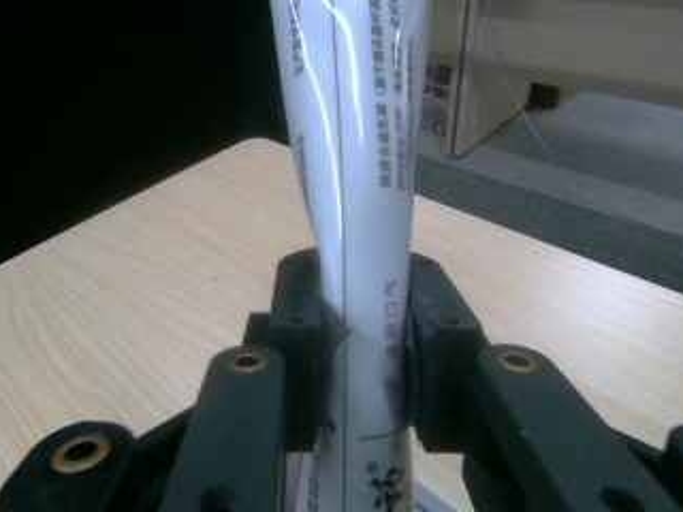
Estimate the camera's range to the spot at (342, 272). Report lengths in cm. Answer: 8.3
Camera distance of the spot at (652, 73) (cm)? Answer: 127.3
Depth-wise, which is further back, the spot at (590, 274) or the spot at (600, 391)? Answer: spot at (590, 274)
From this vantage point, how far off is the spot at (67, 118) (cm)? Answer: 50.4
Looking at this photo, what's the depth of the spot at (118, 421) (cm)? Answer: 29.2
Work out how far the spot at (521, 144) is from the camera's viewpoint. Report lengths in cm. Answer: 183.4
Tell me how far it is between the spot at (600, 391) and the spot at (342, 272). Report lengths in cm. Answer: 28.0
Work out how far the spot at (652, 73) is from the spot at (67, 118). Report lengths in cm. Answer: 140.4
